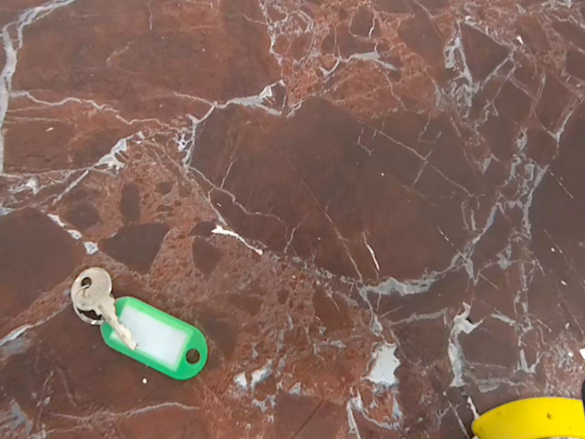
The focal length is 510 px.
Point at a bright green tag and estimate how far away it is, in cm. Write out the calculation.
Position in the image: (168, 350)
Edges: (121, 322), (205, 363)
Size in pixels = √((205 − 121)² + (363 − 322)²) = 93 px
Physical size ≈ 4.1 cm
Distance from the camera = focal length × physical size / size in pixels = 510 × 4.1 / 93 = 22.5 cm
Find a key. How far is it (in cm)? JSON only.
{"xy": [91, 295], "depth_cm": 22.6}
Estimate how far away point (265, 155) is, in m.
0.279
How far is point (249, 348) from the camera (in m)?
0.236
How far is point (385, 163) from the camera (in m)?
0.296
